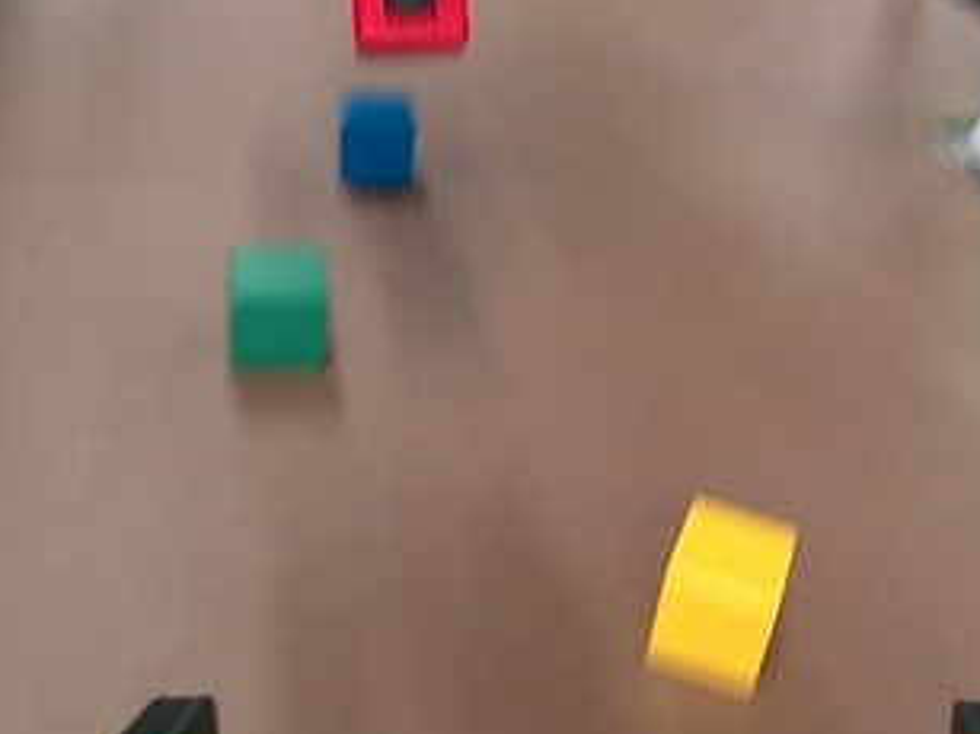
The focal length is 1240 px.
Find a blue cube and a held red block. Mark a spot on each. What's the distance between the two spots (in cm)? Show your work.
Blue cube: pixel (378, 142), depth ≈ 85.5 cm
Held red block: pixel (410, 36), depth ≈ 66.7 cm
Offset across the image ≈ 7.2 cm
Depth offset = 85.5 - 66.7 = 18.8 cm
Total distance = sqrt(offset across the image^2 + depth offset^2) = sqrt(7.2^2 + 18.8^2) = 20.1 cm
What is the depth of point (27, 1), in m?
1.03
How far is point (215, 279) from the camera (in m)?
0.73
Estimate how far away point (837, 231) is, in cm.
94.8
